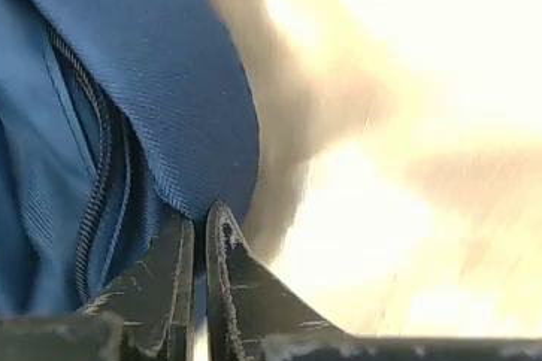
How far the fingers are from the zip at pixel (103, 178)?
2.7cm

